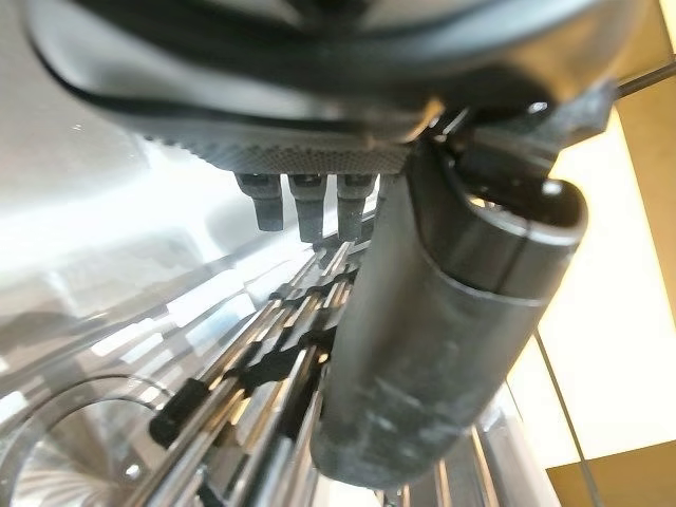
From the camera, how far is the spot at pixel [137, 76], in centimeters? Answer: Approximately 4.9 centimeters.
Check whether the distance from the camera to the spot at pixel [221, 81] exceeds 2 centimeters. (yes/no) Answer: yes
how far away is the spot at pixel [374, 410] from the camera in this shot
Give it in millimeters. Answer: Around 65 millimeters.
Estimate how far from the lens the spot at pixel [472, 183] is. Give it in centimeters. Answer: I'd estimate 6.2 centimeters.
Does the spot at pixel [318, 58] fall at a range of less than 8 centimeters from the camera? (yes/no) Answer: yes
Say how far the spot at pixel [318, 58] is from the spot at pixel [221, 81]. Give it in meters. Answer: That's roughly 0.016 meters.
